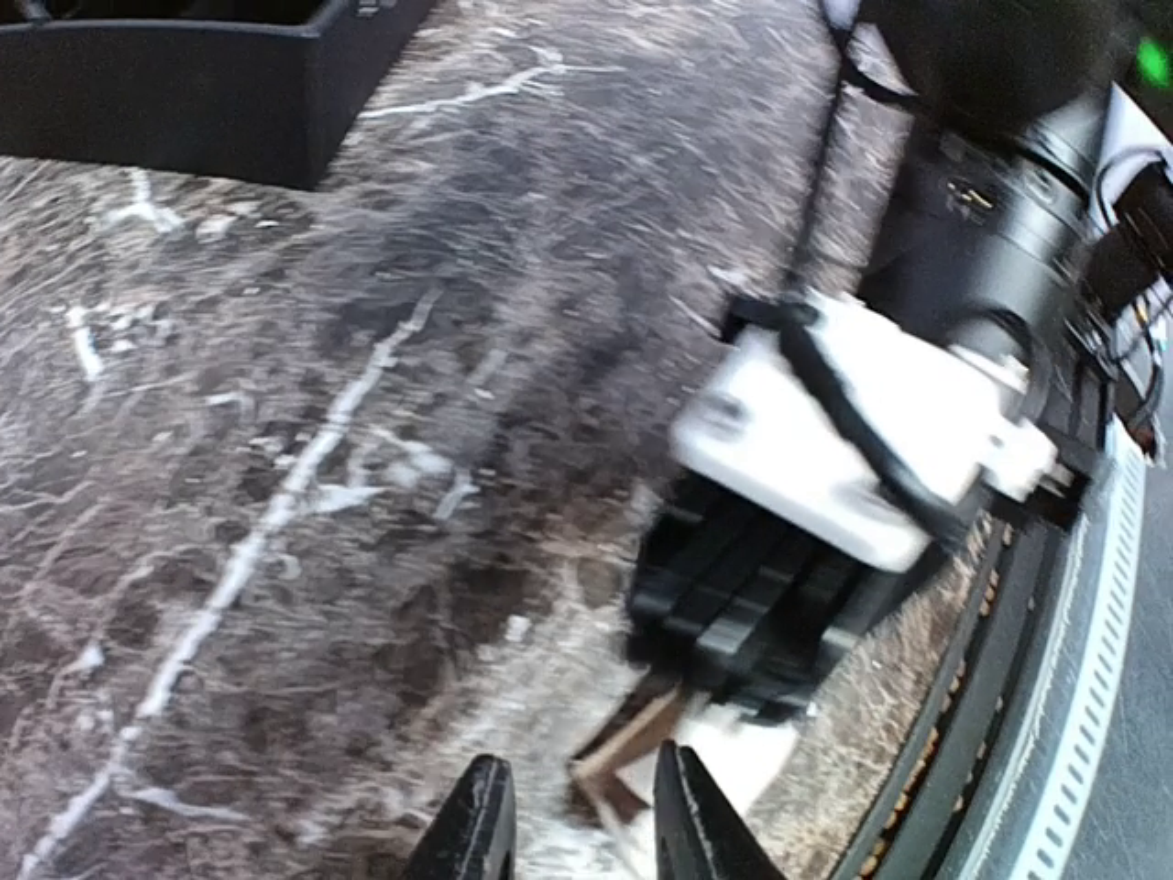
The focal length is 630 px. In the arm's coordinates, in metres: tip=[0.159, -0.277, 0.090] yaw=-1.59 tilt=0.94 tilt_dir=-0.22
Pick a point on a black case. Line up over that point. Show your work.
Black case: pixel (253, 96)
Spot straight below the gripper: (504, 763)
Error right in the image: about -0.115 m
Error up in the image: about 0.209 m
Image right, in the arm's axes = (cos(yaw), sin(yaw)) = (cos(-1.59), sin(-1.59)) = (-0.019, -1.000)
Image up, in the arm's axes = (-sin(yaw), cos(yaw)) = (1.000, -0.019)
Move = error right * image right + error up * image up = -0.115 * (-0.019, -1.000) + 0.209 * (1.000, -0.019) = (0.211, 0.111) m
New position = tip + move = (0.159, -0.277) + (0.211, 0.111) = (0.370, -0.166) m
Length of the move = sqrt(0.211^2 + 0.111^2) = 0.238 m
Lined up already (within 0.02 m)? 0.238 >= 0.02, so no
